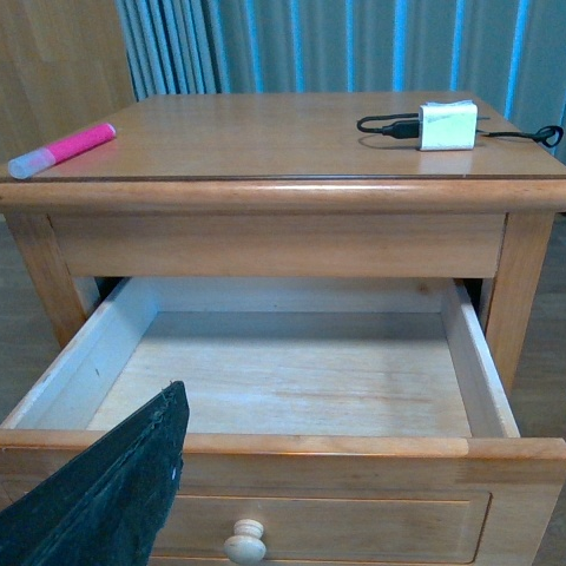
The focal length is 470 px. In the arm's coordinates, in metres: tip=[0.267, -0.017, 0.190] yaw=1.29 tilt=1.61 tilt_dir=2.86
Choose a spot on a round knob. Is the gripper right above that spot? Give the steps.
Round knob: at (245, 543)
Going straight down, the gripper lands: below the picture
Gap right in the picture ≈ -0.066 m
Gap up in the picture ≈ 0.093 m
Picture right, in the arm's axes = (cos(yaw), sin(yaw)) = (cos(1.29), sin(1.29)) = (0.277, 0.961)
Picture up, in the arm's axes = (-sin(yaw), cos(yaw)) = (-0.961, 0.277)
Move = gap right * picture right + gap up * picture up = -0.066 * (0.277, 0.961) + 0.093 * (-0.961, 0.277) = (-0.108, -0.038) m
New position = tip + move = (0.267, -0.017) + (-0.108, -0.038) = (0.159, -0.055) m
Length of the move = sqrt((-0.108)^2 + (-0.038)^2) = 0.114 m
Lined up (within 0.02 m)? 0.114 >= 0.02, so no
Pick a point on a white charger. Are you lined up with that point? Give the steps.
White charger: at (447, 124)
Going straight down, the gripper lands: below the picture
Gap right in the picture ≈ 0.089 m
Gap up in the picture ≈ 0.347 m
Picture right, in the arm's axes = (cos(yaw), sin(yaw)) = (cos(1.29), sin(1.29)) = (0.277, 0.961)
Picture up, in the arm's axes = (-sin(yaw), cos(yaw)) = (-0.961, 0.277)
Move = gap right * picture right + gap up * picture up = 0.089 * (0.277, 0.961) + 0.347 * (-0.961, 0.277) = (-0.309, 0.182) m
New position = tip + move = (0.267, -0.017) + (-0.309, 0.182) = (-0.042, 0.165) m
Length of the move = sqrt((-0.309)^2 + 0.182^2) = 0.359 m
Lined up (within 0.02 m)? 0.359 >= 0.02, so no
